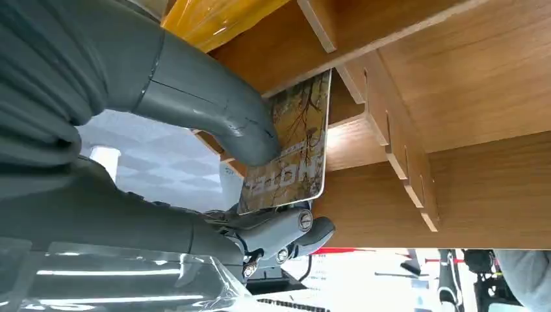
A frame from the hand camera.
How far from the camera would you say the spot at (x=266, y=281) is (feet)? 3.6
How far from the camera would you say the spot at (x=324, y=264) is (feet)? 17.6
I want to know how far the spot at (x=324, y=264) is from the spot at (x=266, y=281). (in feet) 15.3
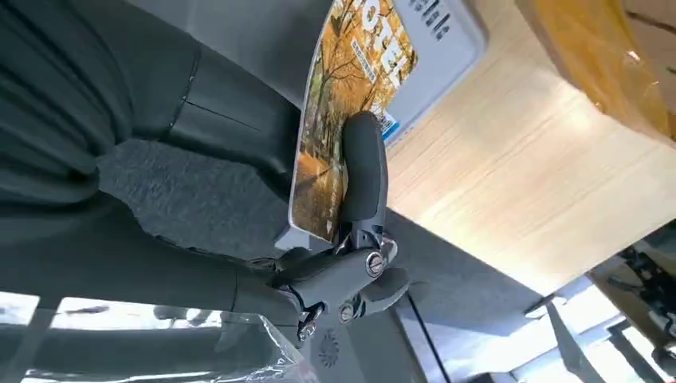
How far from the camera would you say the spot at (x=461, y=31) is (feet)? 0.5
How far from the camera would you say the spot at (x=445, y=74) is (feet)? 0.5
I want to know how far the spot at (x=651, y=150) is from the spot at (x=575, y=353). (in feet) 10.9
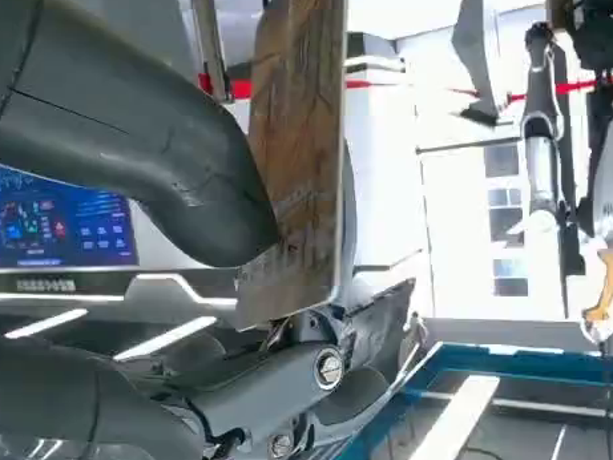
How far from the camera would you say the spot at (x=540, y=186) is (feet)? 6.0
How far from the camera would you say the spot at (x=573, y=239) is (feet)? 17.9
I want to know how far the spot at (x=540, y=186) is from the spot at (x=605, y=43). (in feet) 1.4
